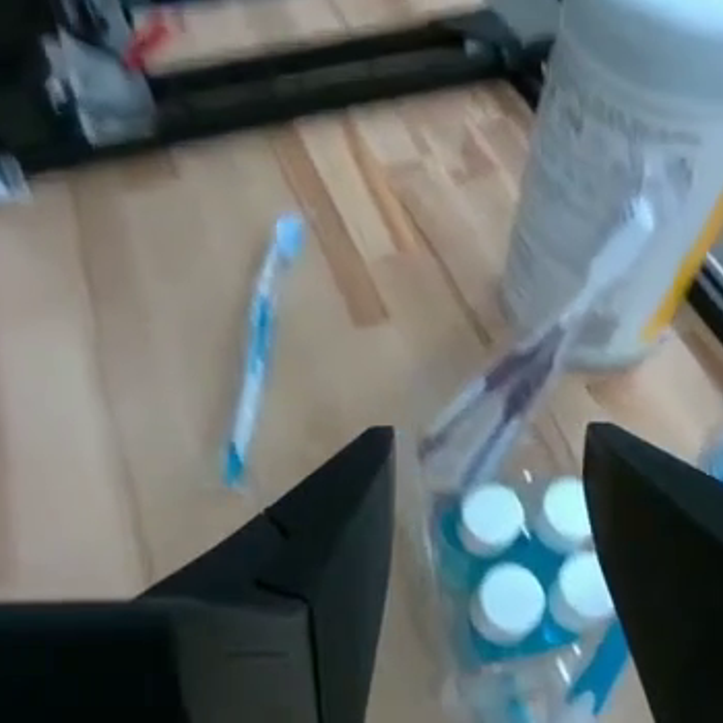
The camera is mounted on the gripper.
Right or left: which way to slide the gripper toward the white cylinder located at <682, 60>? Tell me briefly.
My answer: right.
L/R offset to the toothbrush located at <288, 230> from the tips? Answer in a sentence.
My estimate is 11.0cm to the left.
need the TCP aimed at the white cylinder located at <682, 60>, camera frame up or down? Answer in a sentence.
It has to go up to point at the white cylinder located at <682, 60>.
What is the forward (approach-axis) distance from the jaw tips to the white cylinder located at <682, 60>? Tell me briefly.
16.6cm or so.
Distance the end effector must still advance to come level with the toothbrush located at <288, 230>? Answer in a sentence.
I'd say 34.3cm.
